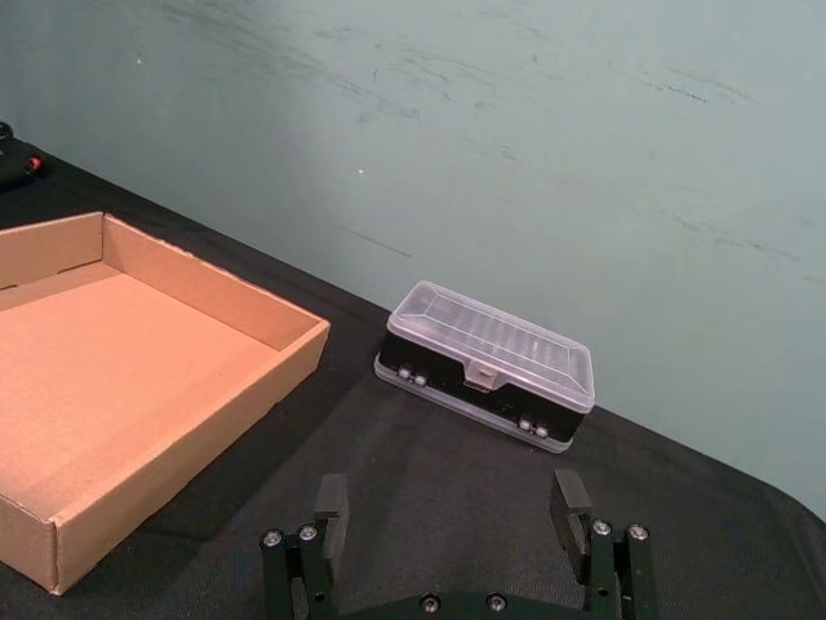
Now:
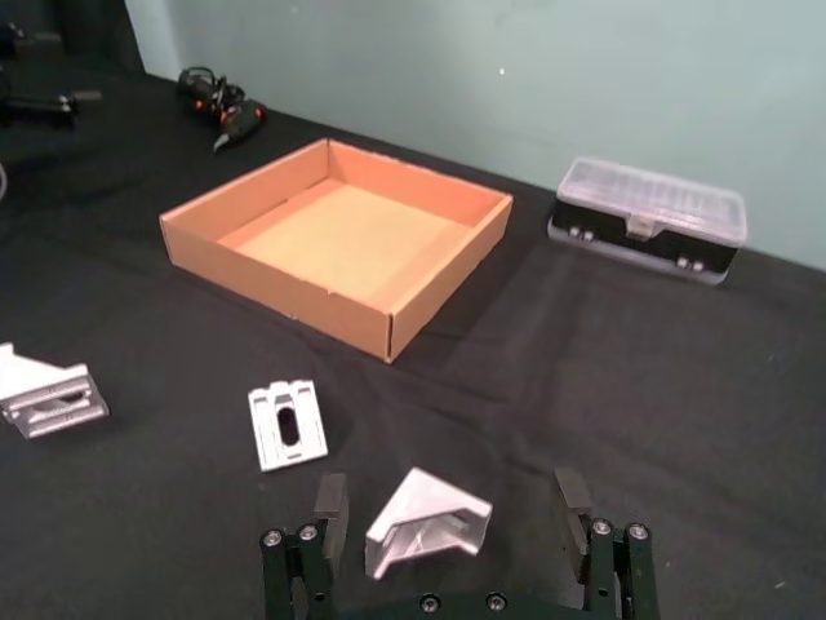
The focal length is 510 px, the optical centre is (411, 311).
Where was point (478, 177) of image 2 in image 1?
[306, 285]
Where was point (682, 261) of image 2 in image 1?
[524, 423]
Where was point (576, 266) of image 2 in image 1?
[401, 419]
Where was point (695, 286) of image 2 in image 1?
[537, 452]
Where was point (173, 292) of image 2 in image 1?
out of view
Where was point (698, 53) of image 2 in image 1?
[551, 191]
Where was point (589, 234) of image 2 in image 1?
[421, 378]
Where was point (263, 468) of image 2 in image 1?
out of view
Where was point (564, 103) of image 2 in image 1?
[421, 216]
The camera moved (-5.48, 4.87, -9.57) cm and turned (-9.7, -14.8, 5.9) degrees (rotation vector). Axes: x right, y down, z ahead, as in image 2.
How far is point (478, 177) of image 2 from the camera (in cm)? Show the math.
Same point in image 1: (306, 285)
Lens distortion: small
With the camera's turn undone = (306, 285) rotated by (9.7, 14.8, -5.9) degrees = (432, 202)
Parallax in x = 432 - 478 = -46 px
Pixels from centre = 432 - 411 = 21 px
Depth = (focal length · move right - pixels from centre · move ahead) / parallax = (510 · (-5.48) - 21 · (-9.57)) / (-46) = (-2794.8 - (-200.97)) / (-46) = -2593.83 / (-46) = 56.4 cm
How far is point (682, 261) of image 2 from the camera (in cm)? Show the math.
Same point in image 1: (524, 423)
Lens distortion: small
With the camera's turn undone = (524, 423) rotated by (9.7, 14.8, -5.9) degrees = (678, 321)
Parallax in y = 321 - 261 = 60 px
Pixels from centre = 321 - 311 = 10 px
Depth = (focal length · move down - pixels from centre · move ahead) / parallax = (510 · 4.87 - 10 · (-9.57)) / 60 = (2483.7 - (-95.7)) / 60 = 2579.4 / 60 = 43.0 cm
